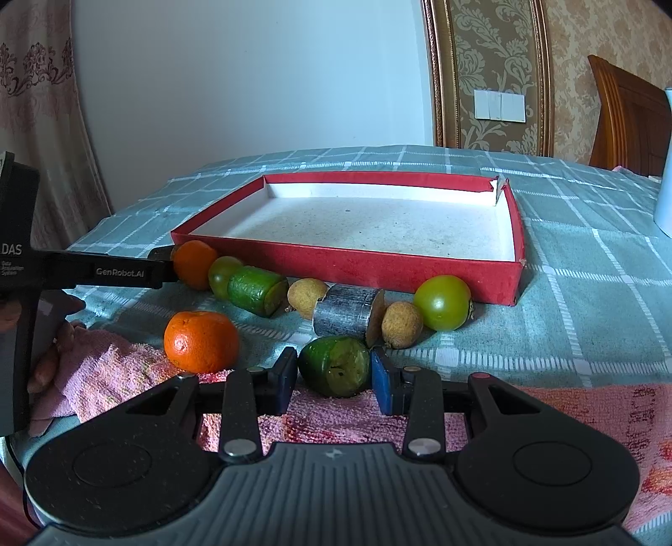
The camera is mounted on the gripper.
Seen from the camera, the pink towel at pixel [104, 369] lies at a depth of 15.4 cm.
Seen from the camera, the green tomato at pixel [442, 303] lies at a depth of 17.1 cm.
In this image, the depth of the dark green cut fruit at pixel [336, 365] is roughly 12.9 cm.
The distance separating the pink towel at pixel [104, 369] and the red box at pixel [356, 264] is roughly 18.6 cm.
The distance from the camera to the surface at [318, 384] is 13.0 cm.
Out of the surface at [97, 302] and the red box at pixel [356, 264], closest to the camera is the red box at pixel [356, 264].
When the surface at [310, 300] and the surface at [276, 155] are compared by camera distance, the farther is the surface at [276, 155].
